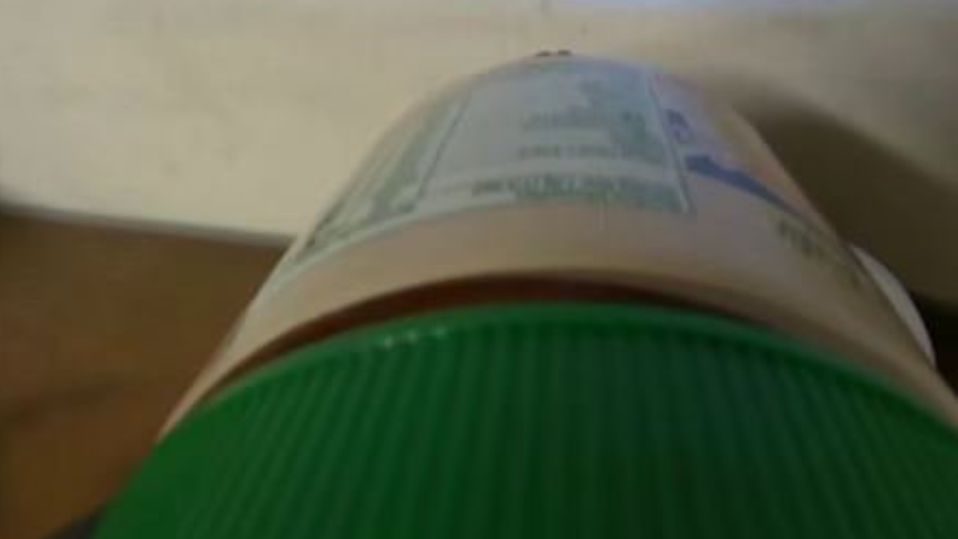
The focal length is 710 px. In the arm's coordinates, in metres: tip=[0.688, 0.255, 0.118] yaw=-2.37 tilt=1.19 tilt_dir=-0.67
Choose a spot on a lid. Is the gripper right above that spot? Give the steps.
Lid: pixel (594, 440)
Where the gripper would land: (550, 442)
Offset right in the image ≈ 0.019 m
Offset up in the image ≈ -0.020 m
Image right, in the arm's axes = (cos(yaw), sin(yaw)) = (cos(-2.37), sin(-2.37)) = (-0.717, -0.697)
Image up, in the arm's axes = (-sin(yaw), cos(yaw)) = (0.697, -0.717)
Move = offset right × image right + offset up × image up = 0.019 × (-0.717, -0.697) + (-0.020) × (0.697, -0.717) = (-0.028, 0.001) m
Target = tip + move = (0.688, 0.255) + (-0.028, 0.001) = (0.660, 0.256) m
Length of the move = √((-0.028)² + 0.001²) = 0.028 m
Lined up (within 0.02 m)? 0.028 ≥ 0.02, so no
